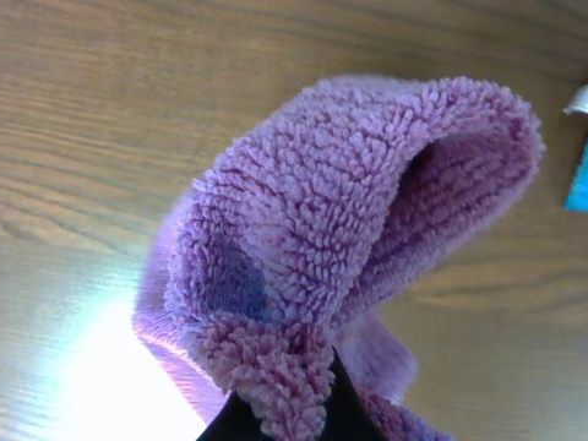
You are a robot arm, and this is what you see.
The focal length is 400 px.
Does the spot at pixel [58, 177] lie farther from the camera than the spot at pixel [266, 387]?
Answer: Yes
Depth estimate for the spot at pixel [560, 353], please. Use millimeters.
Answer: 322 mm
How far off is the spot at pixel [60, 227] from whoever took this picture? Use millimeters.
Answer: 331 mm
